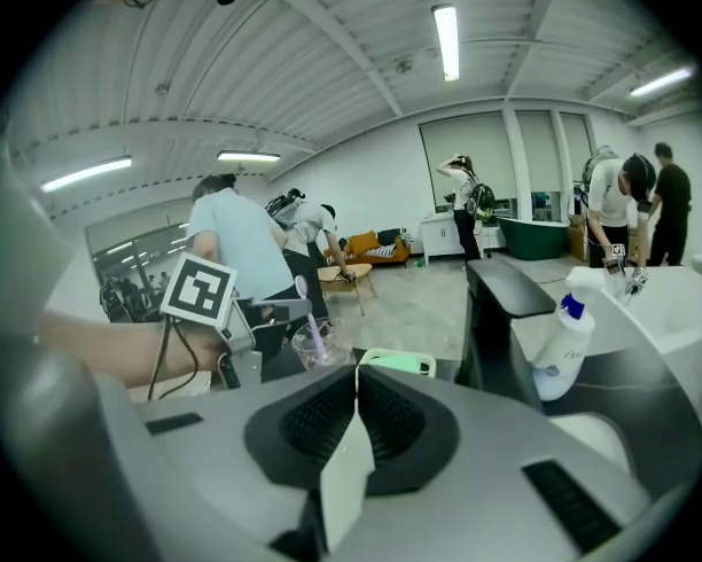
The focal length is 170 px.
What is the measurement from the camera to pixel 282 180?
4.096 meters

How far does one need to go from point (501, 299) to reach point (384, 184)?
3632 millimetres

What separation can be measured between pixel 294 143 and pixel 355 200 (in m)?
1.656

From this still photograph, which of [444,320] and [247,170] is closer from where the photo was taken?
[444,320]

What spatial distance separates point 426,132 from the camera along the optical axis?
7.898ft

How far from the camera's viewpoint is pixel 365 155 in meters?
3.035

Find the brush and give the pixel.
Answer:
(311, 321)

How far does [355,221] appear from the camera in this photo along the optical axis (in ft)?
12.191

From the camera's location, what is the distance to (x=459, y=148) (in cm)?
228.0

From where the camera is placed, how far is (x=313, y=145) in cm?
305.3

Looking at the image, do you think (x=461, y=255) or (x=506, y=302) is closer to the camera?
(x=506, y=302)

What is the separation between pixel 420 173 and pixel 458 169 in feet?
3.889

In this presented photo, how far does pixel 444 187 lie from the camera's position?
268.1cm

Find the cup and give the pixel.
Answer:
(320, 348)

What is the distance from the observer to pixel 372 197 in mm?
3343

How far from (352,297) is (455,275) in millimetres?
1462

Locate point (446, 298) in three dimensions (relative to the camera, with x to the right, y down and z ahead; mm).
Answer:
(1043, 196, 1739)

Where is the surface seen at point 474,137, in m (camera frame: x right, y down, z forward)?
(2.124, -2.491, 2.067)

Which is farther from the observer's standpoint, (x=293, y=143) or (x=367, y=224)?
(x=367, y=224)
